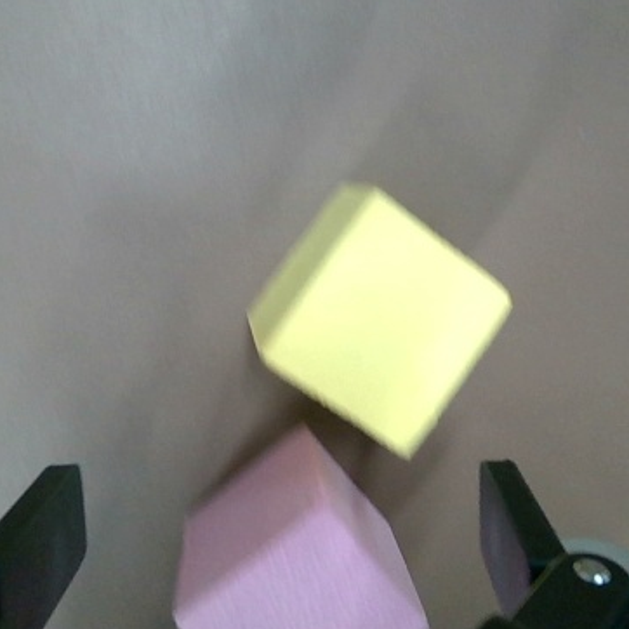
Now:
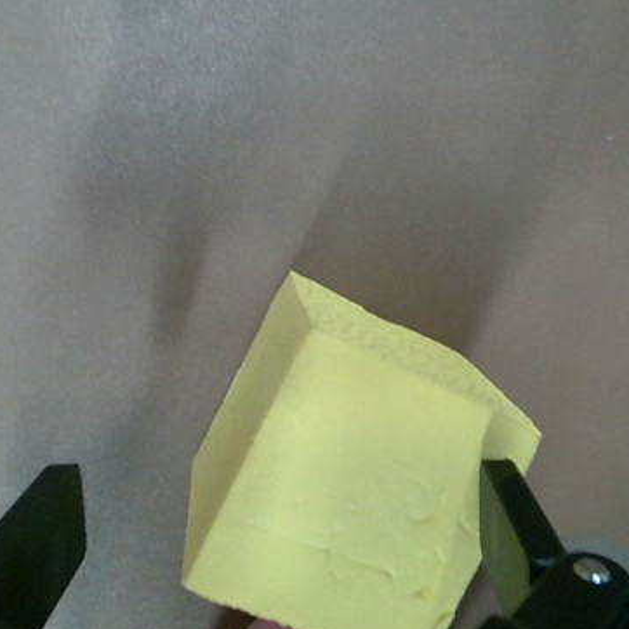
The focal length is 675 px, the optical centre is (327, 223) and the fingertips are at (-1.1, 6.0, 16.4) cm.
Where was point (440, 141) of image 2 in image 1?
[463, 112]
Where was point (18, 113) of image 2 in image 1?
[171, 36]
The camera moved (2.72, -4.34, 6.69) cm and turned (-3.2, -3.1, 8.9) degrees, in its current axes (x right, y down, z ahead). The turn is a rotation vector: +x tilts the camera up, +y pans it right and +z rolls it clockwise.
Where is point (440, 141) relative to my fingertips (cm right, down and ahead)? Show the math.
In image 1: (463, 112)
Lens distortion: small
With the camera's turn undone = (463, 112) rotated by (3.2, 3.1, -8.9) degrees = (481, 48)
Disparity in y = 48 - 141 = -93 px
Pixels from centre = 48 - 223 = -175 px
Depth = (focal length × move down - pixels from centre × move ahead) / disparity = (675 × (-4.34) - (-175) × 6.69) / (-93) = (-2929.5 - (-1170.75)) / (-93) = -1758.75 / (-93) = 18.9 cm
Right of the camera = (x - centre x) × depth / focal length = (440 - 327) × 18.9 / 675 = 3.2 cm
Down from the camera = (y - centre y) × depth / focal length = (141 - 223) × 18.9 / 675 = -2.3 cm
Offset = (right, down, depth) - fingertips = (3.2, -2.3, 18.9) - (-1.1, 6.0, 16.4) = (4.3, -8.3, 2.5) cm
If I closed now, would that point be between the fingertips? no
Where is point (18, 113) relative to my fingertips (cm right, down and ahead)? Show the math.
In image 1: (171, 36)
Lens distortion: small
With the camera's turn undone = (171, 36) rotated by (3.2, 3.1, -8.9) degrees = (177, 21)
Disparity in x = 177 - 18 = 159 px
Pixels from centre = 177 - 327 = -150 px
Depth = (focal length × move right - pixels from centre × move ahead) / disparity = (675 × 2.72 - (-150) × 6.69) / 159 = (1836 - (-1003.5)) / 159 = 2839.5 / 159 = 17.9 cm
Right of the camera = (x - centre x) × depth / focal length = (18 - 327) × 17.9 / 675 = -8.2 cm
Down from the camera = (y - centre y) × depth / focal length = (113 - 223) × 17.9 / 675 = -2.9 cm
Offset = (right, down, depth) - fingertips = (-8.2, -2.9, 17.9) - (-1.1, 6.0, 16.4) = (-7.1, -8.9, 1.5) cm
If I closed now, would that point be between the fingertips? no
